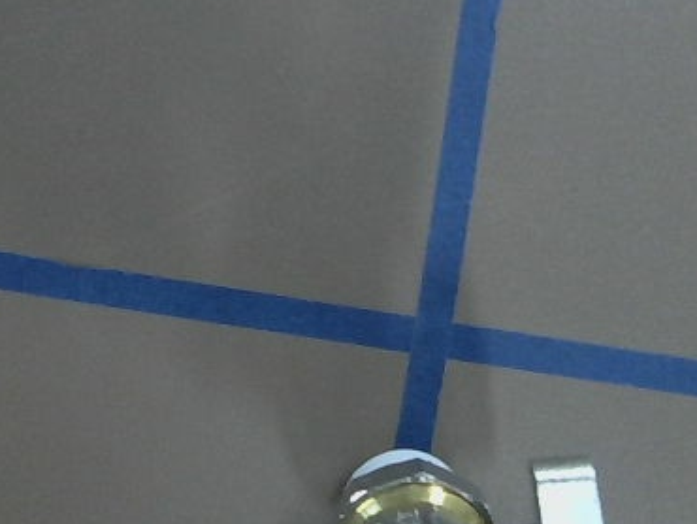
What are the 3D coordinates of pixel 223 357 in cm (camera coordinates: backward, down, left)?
(-23.4, 2.5, 3.3)

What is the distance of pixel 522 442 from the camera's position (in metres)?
0.24

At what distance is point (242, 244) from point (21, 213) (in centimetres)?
5.7

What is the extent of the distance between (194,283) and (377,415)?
60mm

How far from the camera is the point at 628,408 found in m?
0.23

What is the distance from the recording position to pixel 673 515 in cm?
23.8

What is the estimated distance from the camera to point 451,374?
0.769ft

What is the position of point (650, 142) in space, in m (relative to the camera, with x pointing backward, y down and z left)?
(-0.228, -0.032, -0.080)

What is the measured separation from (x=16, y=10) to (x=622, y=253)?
0.556 ft

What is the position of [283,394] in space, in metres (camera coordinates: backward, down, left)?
(-0.235, 0.036, 0.017)

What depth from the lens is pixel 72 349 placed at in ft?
0.77

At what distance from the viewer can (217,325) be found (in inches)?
9.17

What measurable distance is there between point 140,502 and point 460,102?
13.7 cm

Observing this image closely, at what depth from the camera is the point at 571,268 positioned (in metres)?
0.23

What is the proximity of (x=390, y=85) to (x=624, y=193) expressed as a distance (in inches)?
2.68

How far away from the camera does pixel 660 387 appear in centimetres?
23.5

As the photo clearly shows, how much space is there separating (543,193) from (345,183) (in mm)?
52

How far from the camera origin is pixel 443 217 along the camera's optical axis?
0.23m
